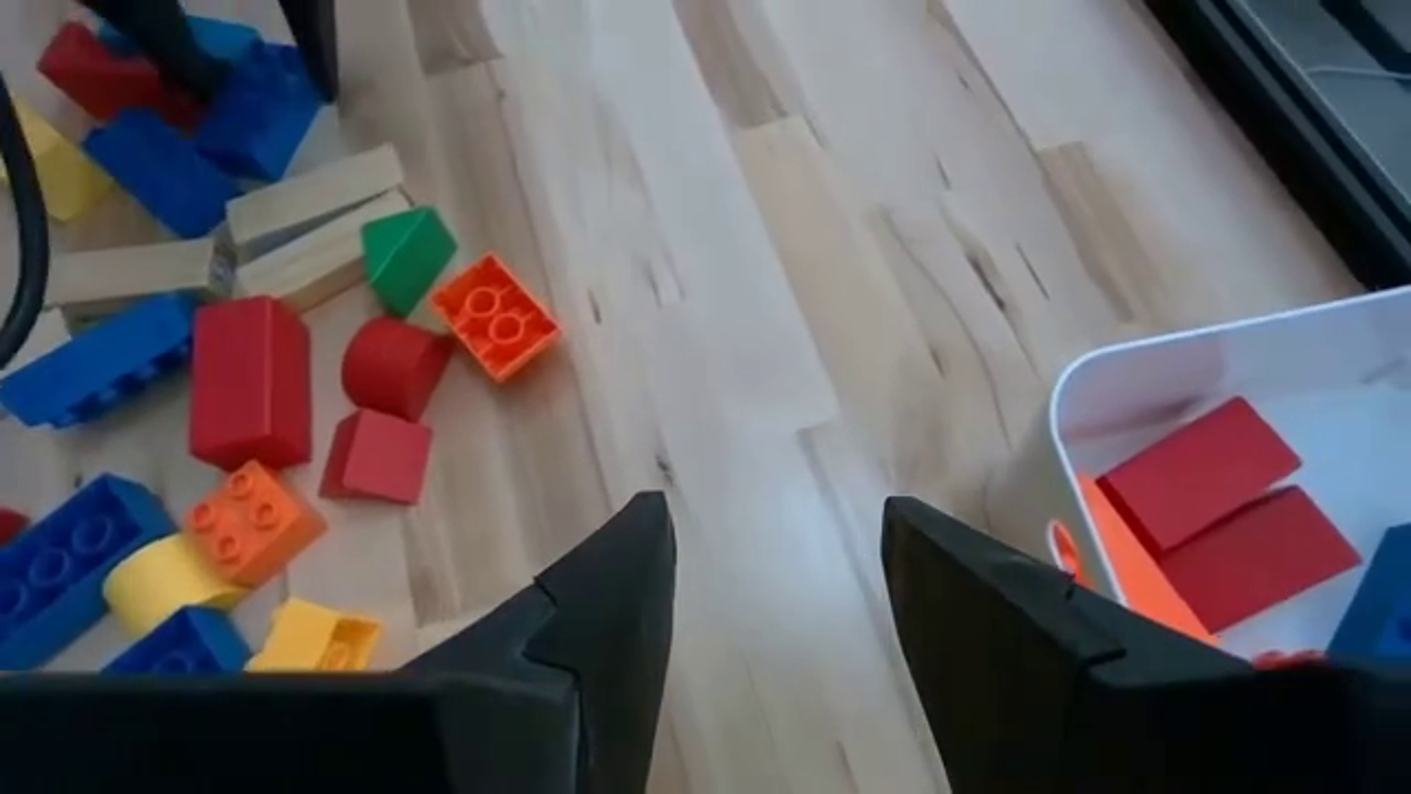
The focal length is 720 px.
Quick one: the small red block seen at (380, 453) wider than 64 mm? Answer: No.
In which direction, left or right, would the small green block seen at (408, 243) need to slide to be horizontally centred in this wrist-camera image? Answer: right
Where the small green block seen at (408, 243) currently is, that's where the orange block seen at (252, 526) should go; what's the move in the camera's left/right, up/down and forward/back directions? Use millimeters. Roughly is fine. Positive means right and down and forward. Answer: [41, -107, 35]
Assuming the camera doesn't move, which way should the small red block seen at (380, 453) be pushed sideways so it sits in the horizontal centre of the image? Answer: right
